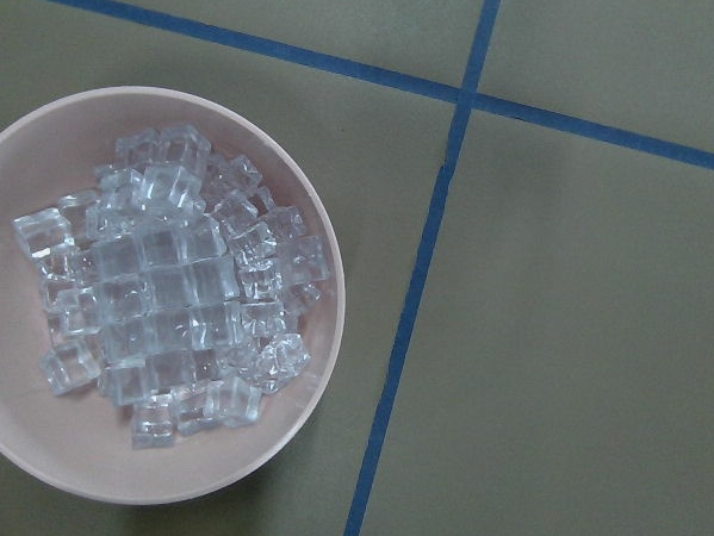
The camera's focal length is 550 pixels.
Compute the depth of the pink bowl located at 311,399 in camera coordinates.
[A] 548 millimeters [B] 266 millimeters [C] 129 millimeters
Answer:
[B] 266 millimeters
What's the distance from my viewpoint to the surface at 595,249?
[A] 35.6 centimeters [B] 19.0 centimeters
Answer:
[A] 35.6 centimeters
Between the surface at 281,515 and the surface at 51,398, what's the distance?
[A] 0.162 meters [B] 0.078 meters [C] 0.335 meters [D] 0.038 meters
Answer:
[A] 0.162 meters
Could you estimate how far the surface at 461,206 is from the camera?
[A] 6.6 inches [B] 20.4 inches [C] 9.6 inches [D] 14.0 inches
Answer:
[D] 14.0 inches
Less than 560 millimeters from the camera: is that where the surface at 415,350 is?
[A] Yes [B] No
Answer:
[A] Yes
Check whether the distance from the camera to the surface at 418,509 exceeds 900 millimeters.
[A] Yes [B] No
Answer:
[B] No
